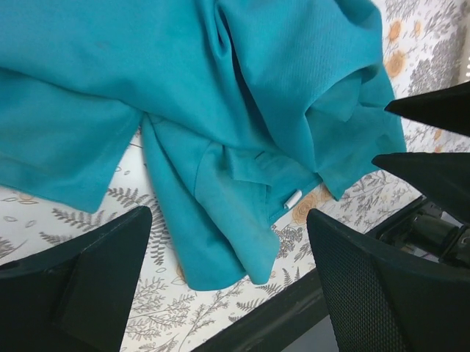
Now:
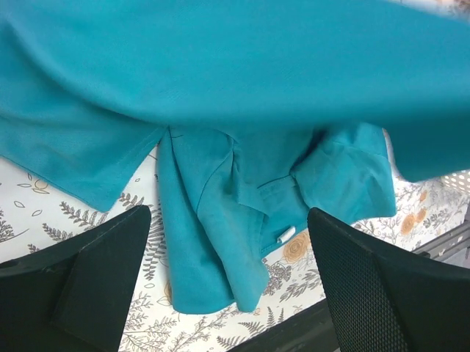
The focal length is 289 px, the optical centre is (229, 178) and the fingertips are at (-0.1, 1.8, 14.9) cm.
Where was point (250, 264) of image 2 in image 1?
[258, 237]
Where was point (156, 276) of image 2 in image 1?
[165, 261]
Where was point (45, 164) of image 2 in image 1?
[20, 177]
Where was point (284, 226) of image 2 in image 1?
[290, 191]
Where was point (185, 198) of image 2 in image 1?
[179, 182]
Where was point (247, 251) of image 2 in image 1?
[254, 222]
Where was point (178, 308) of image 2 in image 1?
[192, 287]
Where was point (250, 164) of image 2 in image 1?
[242, 135]
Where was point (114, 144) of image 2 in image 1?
[88, 143]
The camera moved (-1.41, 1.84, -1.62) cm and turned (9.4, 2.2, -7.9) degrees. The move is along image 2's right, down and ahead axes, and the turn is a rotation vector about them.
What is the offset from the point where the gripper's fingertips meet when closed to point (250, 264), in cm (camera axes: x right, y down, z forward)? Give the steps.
Same point in image 1: (258, 237)
Lens distortion: small
Corrected for the turn = (258, 237) rotated by (-9.4, -2.2, 7.9) degrees = (236, 291)
Parallax in y = 291 − 264 = 27 px
Pixels from centre = 291 − 178 = 113 px
Depth = (focal length × move down − pixels from centre × move ahead) / parallax = (289 × 1.84 − 113 × (-1.62)) / 27 = (531.76 − (-183.06)) / 27 = 714.82 / 27 = 26.5 cm
Right of the camera = (x − centre x) × depth / focal length = (250 − 229) × 26.5 / 289 = 1.9 cm
Down from the camera = (y − centre y) × depth / focal length = (264 − 178) × 26.5 / 289 = 7.9 cm
From the fingertips = (right, down, depth) − fingertips = (1.9, 7.9, 26.5) − (-0.1, 1.8, 14.9) = (2.0, 6.1, 11.6) cm
If I closed now, would that point be between the fingertips? no
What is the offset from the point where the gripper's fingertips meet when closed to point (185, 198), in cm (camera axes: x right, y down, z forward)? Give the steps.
Same point in image 1: (179, 182)
Lens distortion: small
Corrected for the turn = (179, 182) rotated by (-9.4, -2.2, 7.9) degrees = (163, 222)
Parallax in y = 222 − 198 = 24 px
Pixels from centre = 222 − 178 = 44 px
Depth = (focal length × move down − pixels from centre × move ahead) / parallax = (289 × 1.84 − 44 × (-1.62)) / 24 = (531.76 − (-71.28)) / 24 = 603.04 / 24 = 25.1 cm
Right of the camera = (x − centre x) × depth / focal length = (185 − 229) × 25.1 / 289 = -3.8 cm
Down from the camera = (y − centre y) × depth / focal length = (198 − 178) × 25.1 / 289 = 1.7 cm
From the fingertips = (right, down, depth) − fingertips = (-3.8, 1.7, 25.1) − (-0.1, 1.8, 14.9) = (-3.7, -0.1, 10.2) cm
If I closed now, would that point be between the fingertips? no
